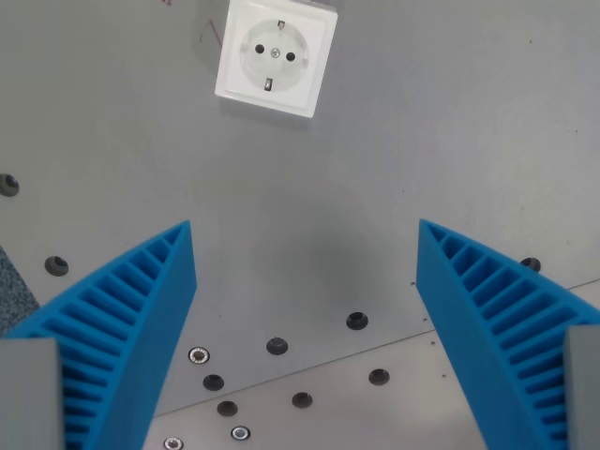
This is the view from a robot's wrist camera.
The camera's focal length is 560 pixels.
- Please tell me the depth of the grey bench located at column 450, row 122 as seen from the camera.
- 39.8cm
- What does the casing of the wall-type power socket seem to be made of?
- It seems to be made of plastic.
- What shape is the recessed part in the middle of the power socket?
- Round
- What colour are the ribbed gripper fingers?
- Blue
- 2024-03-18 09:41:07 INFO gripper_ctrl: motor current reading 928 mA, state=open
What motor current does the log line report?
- 928 mA
